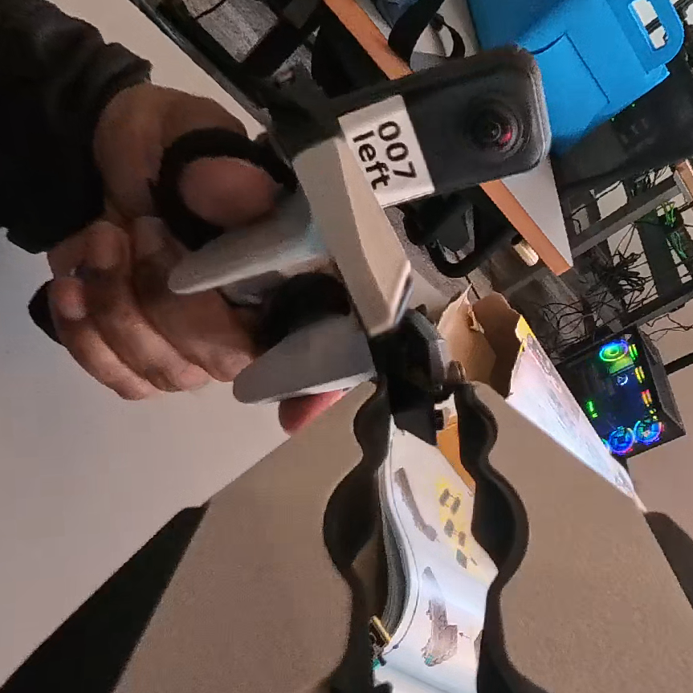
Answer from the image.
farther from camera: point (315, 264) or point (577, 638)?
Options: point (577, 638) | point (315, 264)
point (315, 264)
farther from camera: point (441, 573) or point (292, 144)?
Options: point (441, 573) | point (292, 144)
point (441, 573)
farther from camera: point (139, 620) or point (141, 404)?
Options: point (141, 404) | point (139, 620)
point (141, 404)
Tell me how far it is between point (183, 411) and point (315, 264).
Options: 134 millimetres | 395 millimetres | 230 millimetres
134 millimetres
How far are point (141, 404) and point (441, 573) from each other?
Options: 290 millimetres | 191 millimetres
191 millimetres
